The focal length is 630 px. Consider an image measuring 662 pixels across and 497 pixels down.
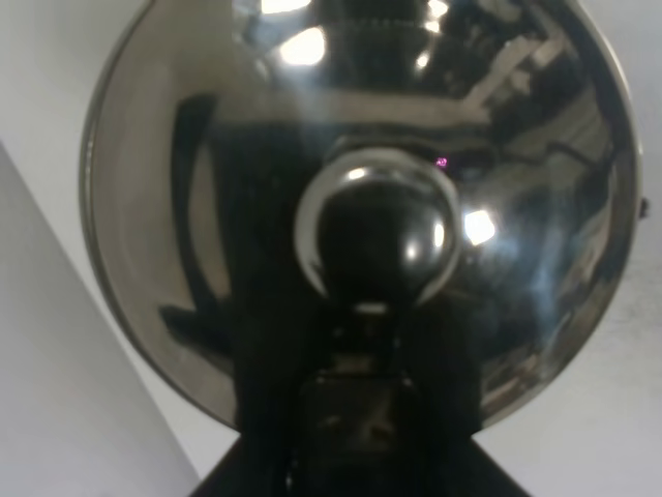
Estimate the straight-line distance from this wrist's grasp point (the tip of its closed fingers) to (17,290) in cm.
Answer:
30.1

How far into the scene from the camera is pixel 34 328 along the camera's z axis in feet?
1.202

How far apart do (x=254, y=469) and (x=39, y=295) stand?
1.067 ft

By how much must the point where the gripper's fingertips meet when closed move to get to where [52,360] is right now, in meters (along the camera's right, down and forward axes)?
(-0.169, 0.034, 0.246)

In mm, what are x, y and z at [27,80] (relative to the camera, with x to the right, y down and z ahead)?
(-138, -77, 284)

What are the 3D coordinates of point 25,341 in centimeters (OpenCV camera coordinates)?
(-17.8, 5.1, 36.2)

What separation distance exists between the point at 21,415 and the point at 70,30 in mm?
217

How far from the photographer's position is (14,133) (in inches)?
12.12

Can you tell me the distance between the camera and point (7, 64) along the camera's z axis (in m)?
0.284

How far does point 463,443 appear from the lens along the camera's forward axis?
0.312ft

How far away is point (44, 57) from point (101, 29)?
0.037 meters

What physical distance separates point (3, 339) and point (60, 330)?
0.101 feet

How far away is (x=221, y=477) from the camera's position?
0.086 metres

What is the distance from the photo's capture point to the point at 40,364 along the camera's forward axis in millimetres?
367

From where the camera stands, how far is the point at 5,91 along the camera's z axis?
11.60 inches

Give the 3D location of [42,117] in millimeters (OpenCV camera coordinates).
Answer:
(-136, -62, 293)

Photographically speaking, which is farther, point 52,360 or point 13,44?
point 52,360

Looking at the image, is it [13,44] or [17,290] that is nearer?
[13,44]

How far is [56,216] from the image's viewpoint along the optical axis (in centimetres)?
33.3

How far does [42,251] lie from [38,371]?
69 mm

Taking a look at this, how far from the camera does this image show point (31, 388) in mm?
360

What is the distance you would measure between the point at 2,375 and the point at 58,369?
0.029m
